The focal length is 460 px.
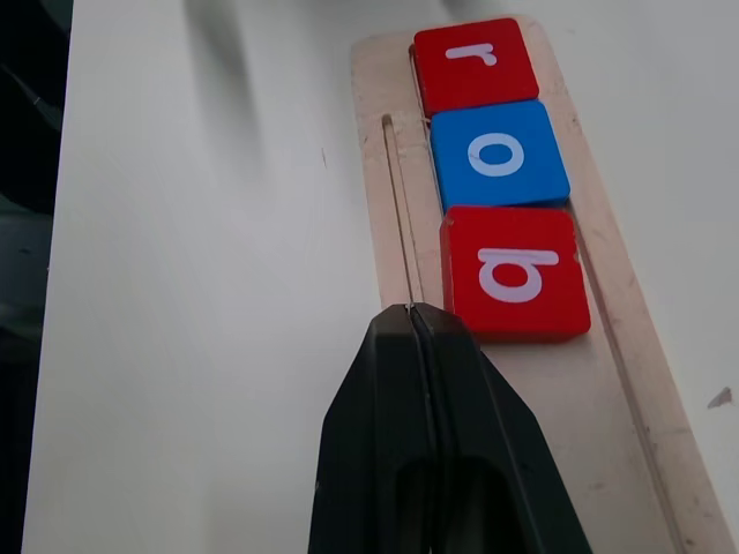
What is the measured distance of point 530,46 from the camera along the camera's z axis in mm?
119

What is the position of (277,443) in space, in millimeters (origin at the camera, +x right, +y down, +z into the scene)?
(-19, 37, 100)

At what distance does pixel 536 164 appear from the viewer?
0.10 m

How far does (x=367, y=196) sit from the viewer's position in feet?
0.36

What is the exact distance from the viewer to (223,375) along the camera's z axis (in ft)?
0.35

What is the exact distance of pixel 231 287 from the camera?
4.47 inches

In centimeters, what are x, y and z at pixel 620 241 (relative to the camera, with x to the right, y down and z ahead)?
(5.8, -0.8, 10.2)

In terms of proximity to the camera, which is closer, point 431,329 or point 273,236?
point 431,329

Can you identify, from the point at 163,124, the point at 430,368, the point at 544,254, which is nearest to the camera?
the point at 430,368

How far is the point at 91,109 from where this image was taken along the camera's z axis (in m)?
0.14

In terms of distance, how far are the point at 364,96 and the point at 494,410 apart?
0.09 metres

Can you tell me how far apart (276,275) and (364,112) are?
0.05 m

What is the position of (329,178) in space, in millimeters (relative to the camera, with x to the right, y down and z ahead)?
(-9, -26, 120)

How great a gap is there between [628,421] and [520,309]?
32 millimetres

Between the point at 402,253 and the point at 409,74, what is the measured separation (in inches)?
1.99

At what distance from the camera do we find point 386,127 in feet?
0.38

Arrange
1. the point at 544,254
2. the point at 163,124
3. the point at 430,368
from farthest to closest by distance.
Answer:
the point at 163,124 > the point at 544,254 > the point at 430,368

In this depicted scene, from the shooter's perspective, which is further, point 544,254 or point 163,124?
point 163,124

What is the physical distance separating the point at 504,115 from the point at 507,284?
0.04 metres

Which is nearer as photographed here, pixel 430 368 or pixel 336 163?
pixel 430 368

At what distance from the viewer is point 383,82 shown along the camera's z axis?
0.12 m

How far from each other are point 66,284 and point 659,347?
14.3 cm

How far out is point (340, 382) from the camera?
4.05 inches
